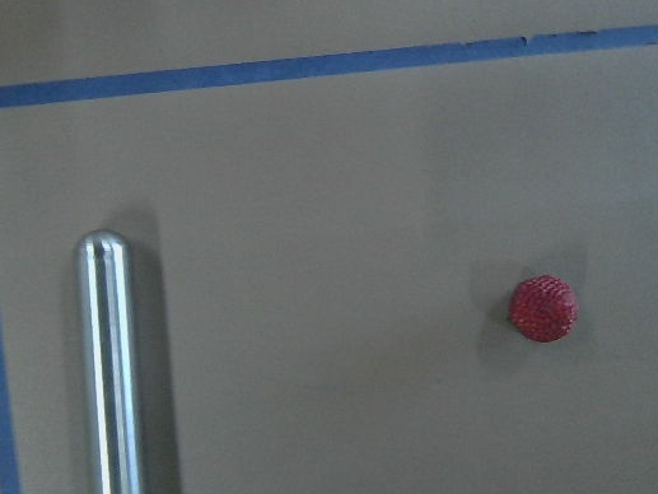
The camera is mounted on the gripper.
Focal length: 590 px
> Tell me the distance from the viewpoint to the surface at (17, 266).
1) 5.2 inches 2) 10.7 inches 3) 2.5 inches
2
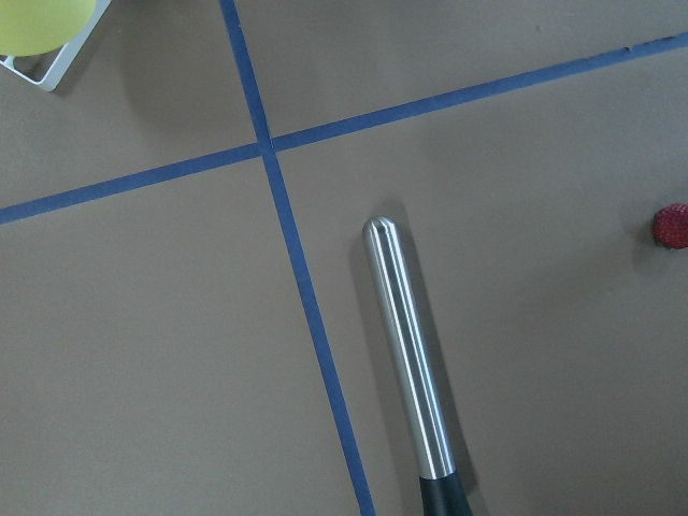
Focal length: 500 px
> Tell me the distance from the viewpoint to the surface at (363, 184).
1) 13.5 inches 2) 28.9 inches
1
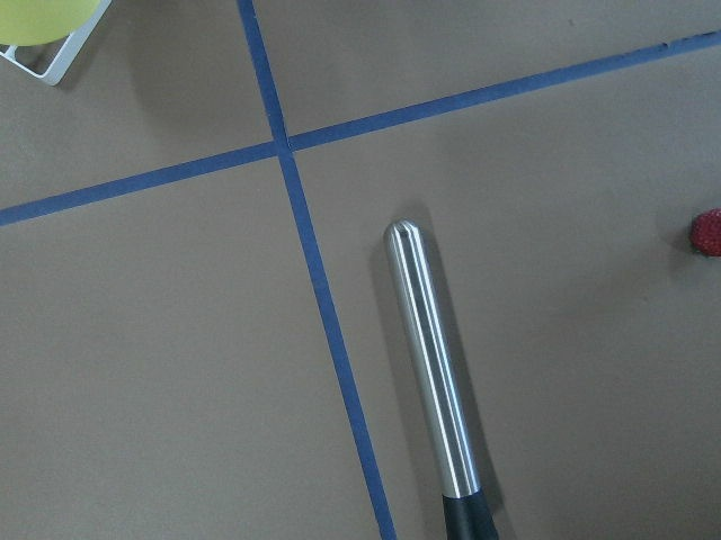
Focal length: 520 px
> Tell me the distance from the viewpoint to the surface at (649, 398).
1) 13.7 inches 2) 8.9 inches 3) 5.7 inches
1
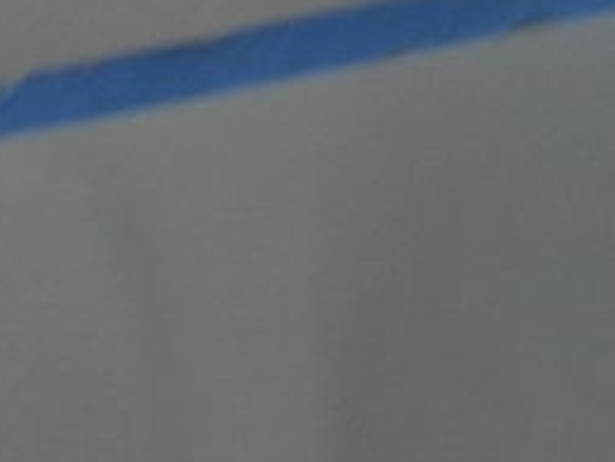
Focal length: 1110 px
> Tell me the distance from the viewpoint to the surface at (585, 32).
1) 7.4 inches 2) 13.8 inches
1
